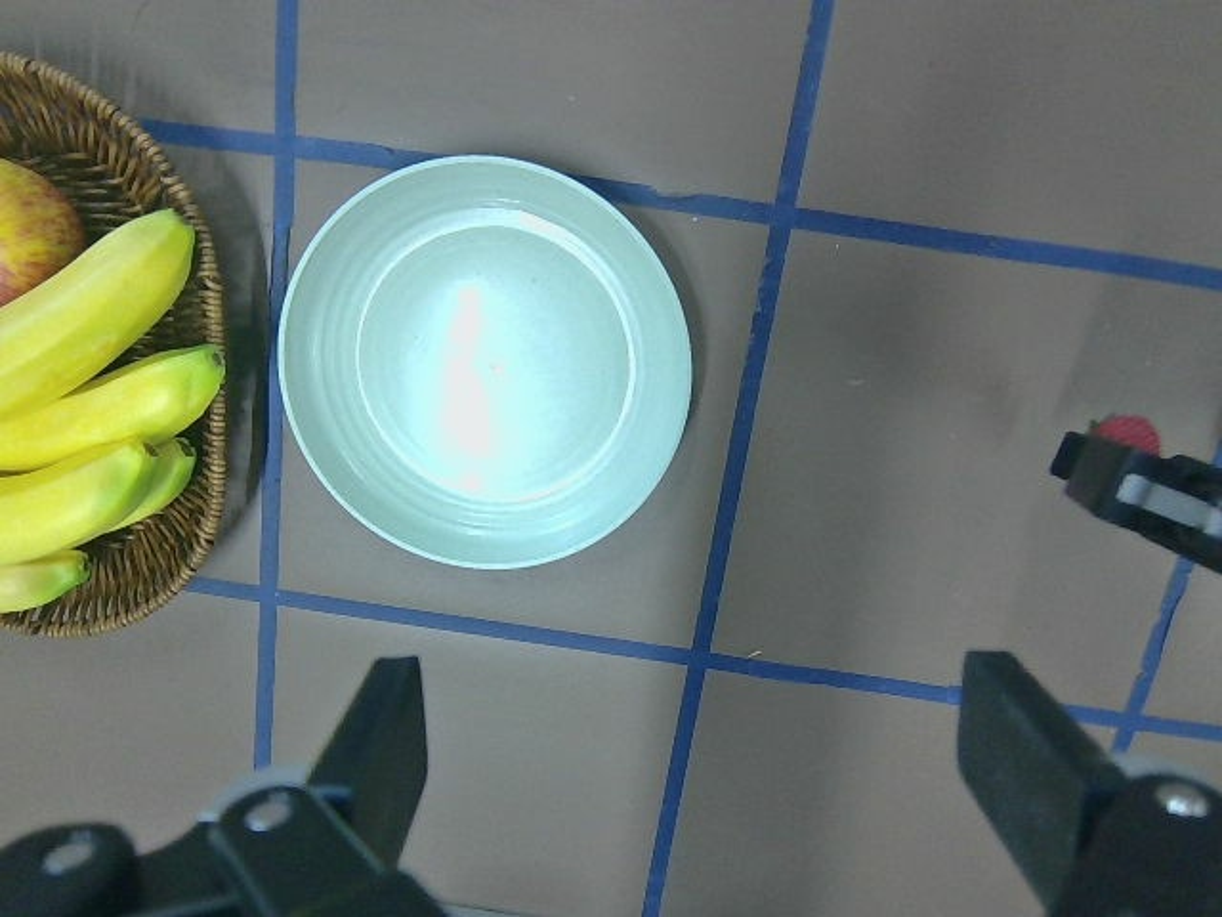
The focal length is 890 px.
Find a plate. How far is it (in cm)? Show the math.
Position in the image: (485, 348)
Edges: (279, 362), (690, 362)
Span in pixels = 690 - 279 = 411 px
True span ~ 19.6 cm
Depth = focal length * true span / span in pixels = 890 * 19.6 / 411 = 42.4 cm
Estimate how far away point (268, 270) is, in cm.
44.1
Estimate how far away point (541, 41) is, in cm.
40.6
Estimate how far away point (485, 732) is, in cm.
50.9
